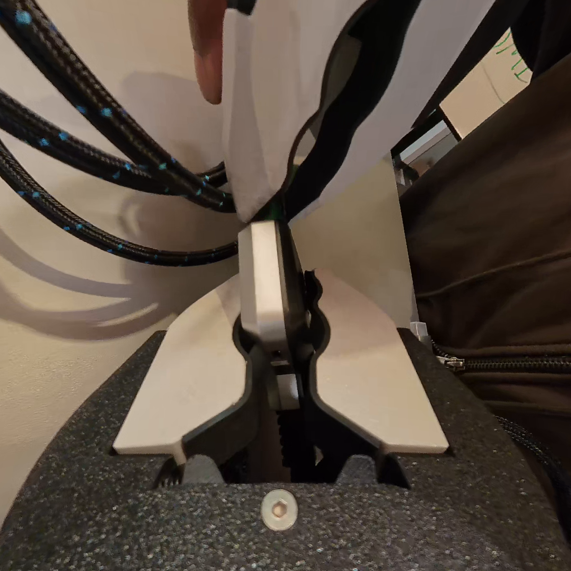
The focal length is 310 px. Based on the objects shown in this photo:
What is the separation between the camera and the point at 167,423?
0.214ft

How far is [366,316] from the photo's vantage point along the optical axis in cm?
9.9

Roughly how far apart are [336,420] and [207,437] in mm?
28

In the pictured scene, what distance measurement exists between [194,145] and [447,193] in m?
0.231

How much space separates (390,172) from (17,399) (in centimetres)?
34.9

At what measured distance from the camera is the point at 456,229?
27.6 centimetres

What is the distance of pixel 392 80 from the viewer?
0.310ft

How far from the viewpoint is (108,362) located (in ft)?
0.415

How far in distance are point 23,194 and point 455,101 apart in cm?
70.8

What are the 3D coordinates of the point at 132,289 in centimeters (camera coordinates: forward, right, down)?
(14.3, -7.1, 0.2)

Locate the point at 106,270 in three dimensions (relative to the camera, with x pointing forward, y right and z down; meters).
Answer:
(0.139, -0.081, -0.006)

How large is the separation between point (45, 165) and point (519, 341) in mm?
292

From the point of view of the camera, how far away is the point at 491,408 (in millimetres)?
211

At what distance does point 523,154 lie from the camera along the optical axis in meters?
0.233

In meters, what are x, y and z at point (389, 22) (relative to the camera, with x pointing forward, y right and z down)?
(0.089, 0.029, -0.072)

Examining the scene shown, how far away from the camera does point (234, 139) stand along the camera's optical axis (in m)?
0.090

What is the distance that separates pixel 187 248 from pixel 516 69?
0.672 meters

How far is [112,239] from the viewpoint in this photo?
4.49 inches
